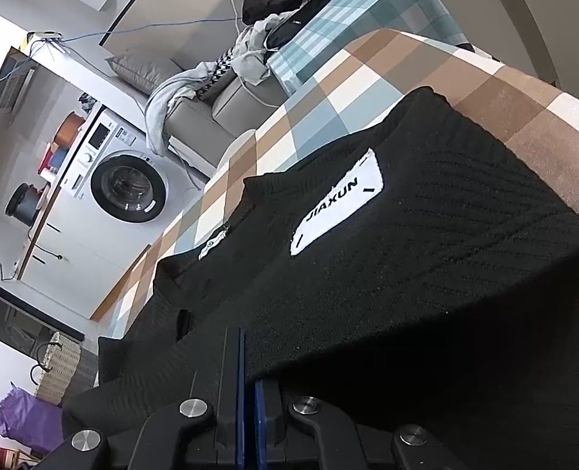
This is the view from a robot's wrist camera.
**How much farther away does the spot at pixel <110, 279> sit than the white front-loading washing machine seen at <121, 188>?**
Estimated 0.46 metres.

**Between the white front-loading washing machine seen at <121, 188> and the spot at pixel <247, 0>, what's the distance?**
My estimate is 1.55 metres.

**Judging from the image, how far is the spot at pixel <508, 346> from the spot at pixel <30, 189>?**
Close to 3.12 metres.

**The spot at pixel <62, 215> or the spot at pixel <288, 127>, farther from camera?**
The farther one is the spot at pixel <62, 215>.

**Distance, the spot at pixel <288, 127> to the spot at pixel <62, 215>?**
Around 2.47 metres, point to point.

